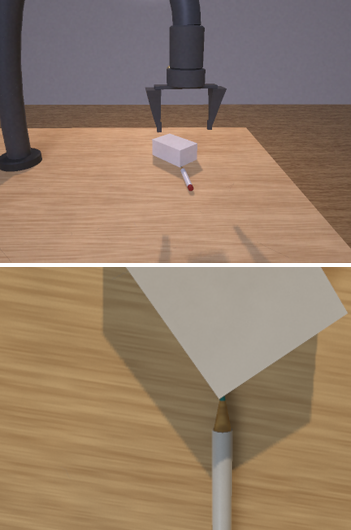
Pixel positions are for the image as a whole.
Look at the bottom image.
Of the block at pixel column 216, row 268 and the pen at pixel column 221, row 481, the one with the larger depth is the pen.
The distance from the camera to the point at column 292, row 287 comes out to 6 inches.
From the camera's viewpoint, the farther of the point at column 244, row 459 and the point at column 306, row 332 is the point at column 244, row 459.
In the depth comparison of the point at column 276, row 486 and the point at column 279, row 269, the closer one is the point at column 279, row 269.
From the lens, the point at column 223, row 269 is about 6 inches away.
